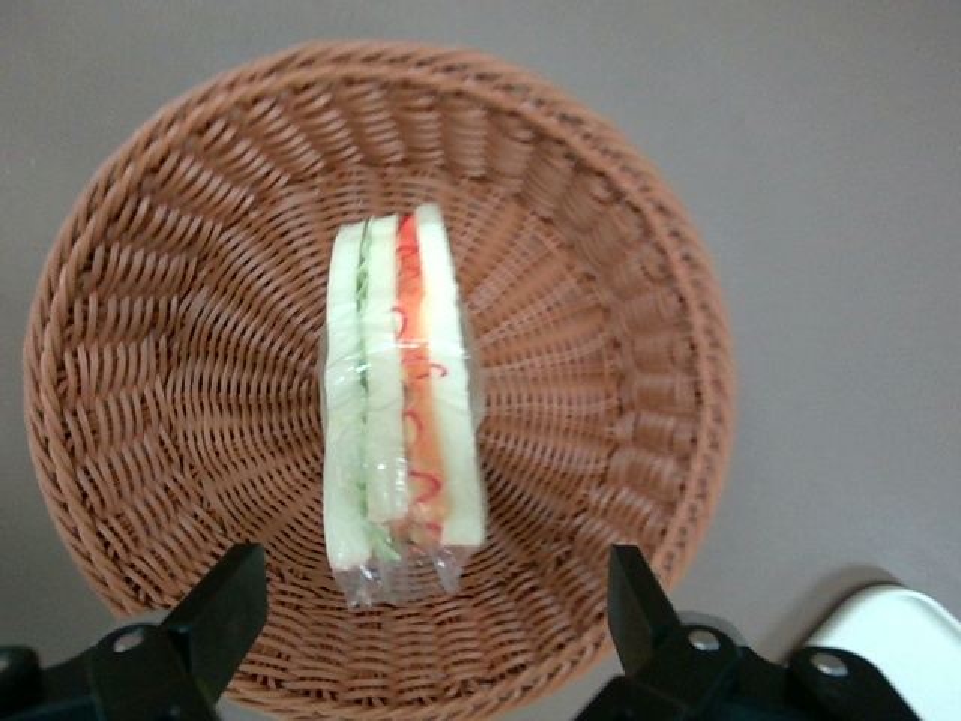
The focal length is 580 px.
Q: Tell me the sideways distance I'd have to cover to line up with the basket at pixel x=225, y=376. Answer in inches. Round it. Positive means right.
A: -4
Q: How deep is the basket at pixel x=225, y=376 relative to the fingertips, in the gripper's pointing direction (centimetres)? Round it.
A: 12
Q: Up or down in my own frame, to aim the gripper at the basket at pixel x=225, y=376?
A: up
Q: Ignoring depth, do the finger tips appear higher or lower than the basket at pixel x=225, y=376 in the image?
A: lower
